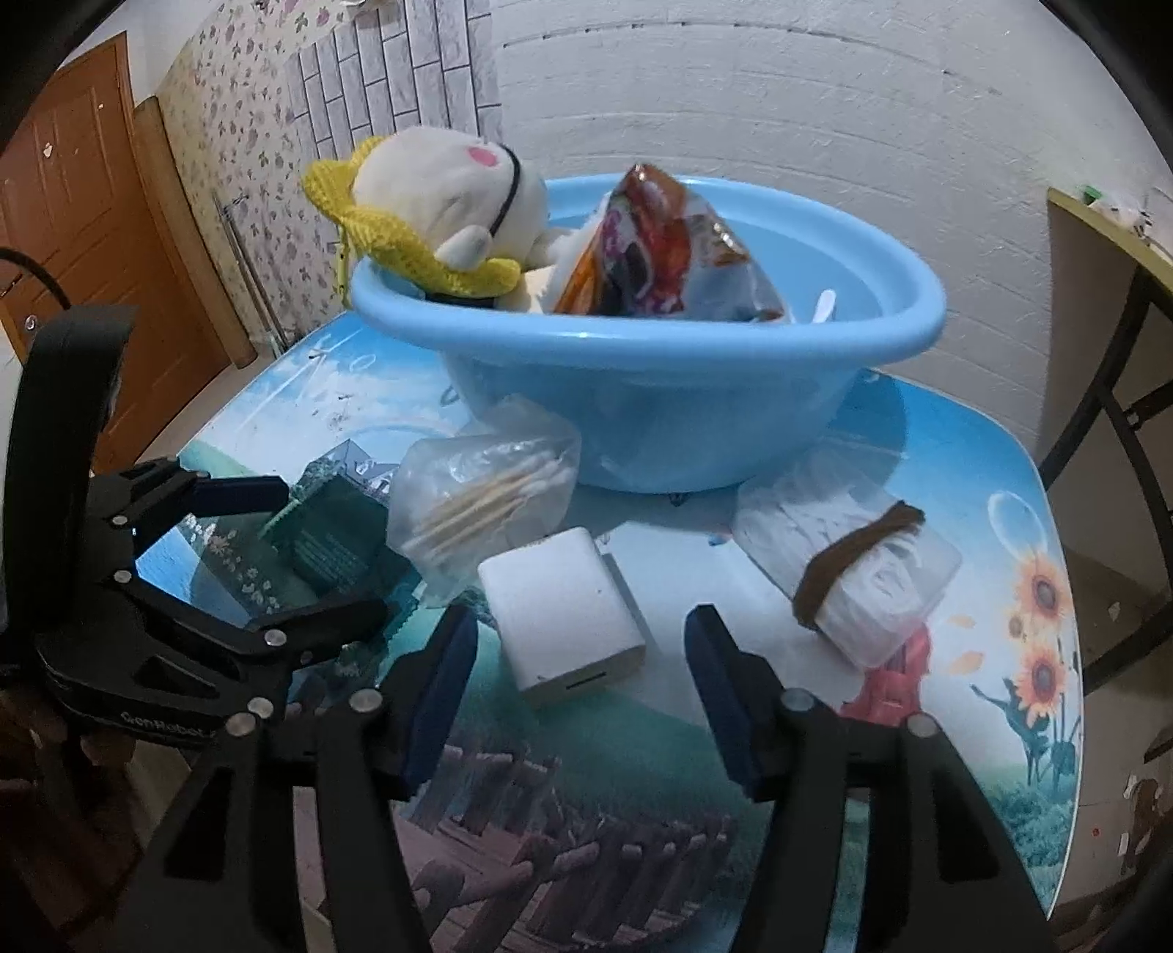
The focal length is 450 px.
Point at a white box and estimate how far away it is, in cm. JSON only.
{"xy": [568, 630], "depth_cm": 12.1}
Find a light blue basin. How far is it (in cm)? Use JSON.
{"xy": [674, 405], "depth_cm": 12.4}
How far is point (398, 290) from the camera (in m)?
0.131
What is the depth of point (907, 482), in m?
0.179
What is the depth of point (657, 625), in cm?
14.6
